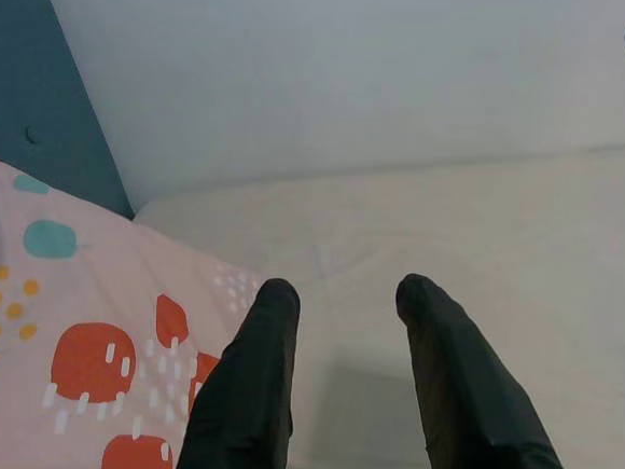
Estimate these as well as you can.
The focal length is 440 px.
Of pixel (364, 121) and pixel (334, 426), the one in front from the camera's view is pixel (334, 426).
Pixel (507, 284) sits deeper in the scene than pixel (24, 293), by 247 millimeters.
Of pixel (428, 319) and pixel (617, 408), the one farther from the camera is pixel (617, 408).
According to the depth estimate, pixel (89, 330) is 382 millimeters from the camera.
